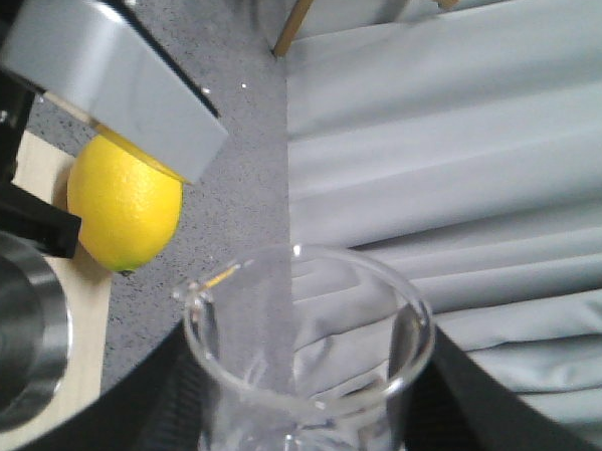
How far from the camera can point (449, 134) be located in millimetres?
668

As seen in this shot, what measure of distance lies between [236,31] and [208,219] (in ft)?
0.900

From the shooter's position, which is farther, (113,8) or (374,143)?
(374,143)

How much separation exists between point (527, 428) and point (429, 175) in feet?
1.901

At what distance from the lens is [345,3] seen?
0.767 metres

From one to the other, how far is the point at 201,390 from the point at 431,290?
0.506 m

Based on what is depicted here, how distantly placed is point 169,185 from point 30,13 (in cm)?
20.2

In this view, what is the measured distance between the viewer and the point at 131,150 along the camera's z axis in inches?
5.17

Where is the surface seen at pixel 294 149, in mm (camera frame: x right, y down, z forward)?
(-9, -115, 737)

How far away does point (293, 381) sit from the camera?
135 millimetres

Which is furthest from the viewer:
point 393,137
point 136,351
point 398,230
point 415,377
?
point 393,137

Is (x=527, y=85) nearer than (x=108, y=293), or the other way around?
(x=108, y=293)

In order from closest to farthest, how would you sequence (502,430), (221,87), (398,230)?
(502,430) → (221,87) → (398,230)

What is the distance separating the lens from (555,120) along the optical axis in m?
0.615

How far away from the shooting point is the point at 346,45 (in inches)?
29.01

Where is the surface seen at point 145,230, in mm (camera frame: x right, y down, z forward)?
(-90, 3, 287)

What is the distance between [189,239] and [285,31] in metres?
0.375

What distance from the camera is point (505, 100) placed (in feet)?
2.171

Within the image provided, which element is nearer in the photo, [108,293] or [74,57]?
[74,57]

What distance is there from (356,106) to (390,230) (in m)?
0.200

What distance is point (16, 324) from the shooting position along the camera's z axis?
0.159 metres

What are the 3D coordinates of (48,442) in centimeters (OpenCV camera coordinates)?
(-3.3, 2.9, 6.7)

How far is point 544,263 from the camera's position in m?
0.531
